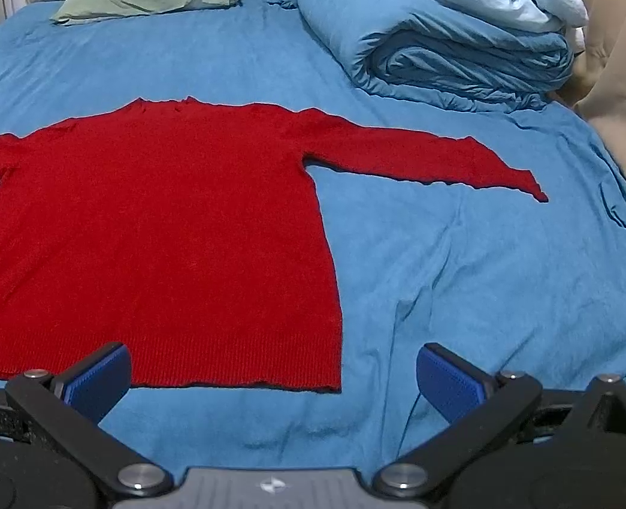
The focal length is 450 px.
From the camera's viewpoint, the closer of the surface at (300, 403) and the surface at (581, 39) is the surface at (300, 403).
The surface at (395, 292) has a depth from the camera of 475 millimeters.
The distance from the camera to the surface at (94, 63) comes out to 983 millimeters.
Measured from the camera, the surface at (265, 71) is 970 millimeters away.
